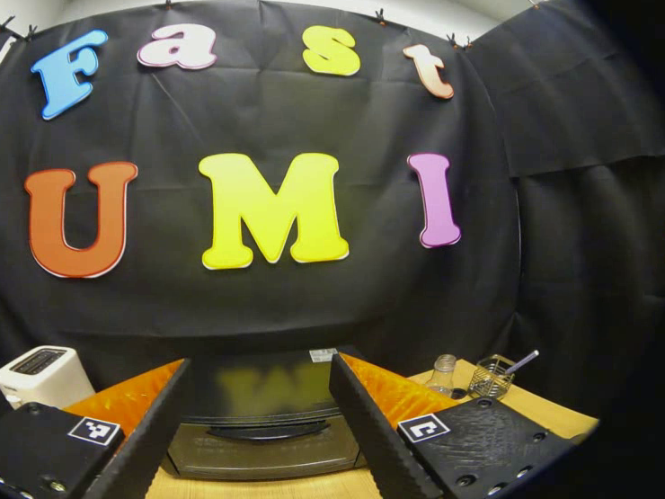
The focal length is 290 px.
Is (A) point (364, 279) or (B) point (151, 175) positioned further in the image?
(A) point (364, 279)

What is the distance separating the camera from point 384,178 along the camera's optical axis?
71.1cm

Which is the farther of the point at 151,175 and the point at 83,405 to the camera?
the point at 151,175

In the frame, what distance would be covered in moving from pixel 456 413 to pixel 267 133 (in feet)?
2.236

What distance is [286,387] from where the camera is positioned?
33.1cm

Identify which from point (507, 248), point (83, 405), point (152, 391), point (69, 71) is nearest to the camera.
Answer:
point (83, 405)

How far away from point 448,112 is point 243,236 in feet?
2.581

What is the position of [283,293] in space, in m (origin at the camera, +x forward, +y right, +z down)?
(0.620, -0.105, 0.111)

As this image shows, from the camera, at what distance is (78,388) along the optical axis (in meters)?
0.341

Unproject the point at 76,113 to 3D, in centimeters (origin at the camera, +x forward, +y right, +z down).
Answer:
(41.7, -60.6, -39.2)

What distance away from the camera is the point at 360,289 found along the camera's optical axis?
2.244ft

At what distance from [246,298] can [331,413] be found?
1.239 ft

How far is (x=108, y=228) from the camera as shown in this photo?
475 millimetres

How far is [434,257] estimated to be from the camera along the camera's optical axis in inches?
29.84

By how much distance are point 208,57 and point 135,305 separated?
2.409ft

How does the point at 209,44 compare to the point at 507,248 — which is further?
the point at 507,248

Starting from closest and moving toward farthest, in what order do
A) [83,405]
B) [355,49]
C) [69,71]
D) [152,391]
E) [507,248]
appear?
[83,405]
[152,391]
[69,71]
[355,49]
[507,248]

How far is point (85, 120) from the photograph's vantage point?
1.421 feet

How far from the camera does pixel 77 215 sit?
44.0 centimetres

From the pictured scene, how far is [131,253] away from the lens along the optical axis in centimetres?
49.9

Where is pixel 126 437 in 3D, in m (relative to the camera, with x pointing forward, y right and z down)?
(0.055, -0.060, 0.073)

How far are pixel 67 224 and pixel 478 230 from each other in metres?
1.111

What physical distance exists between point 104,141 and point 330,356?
2.324ft
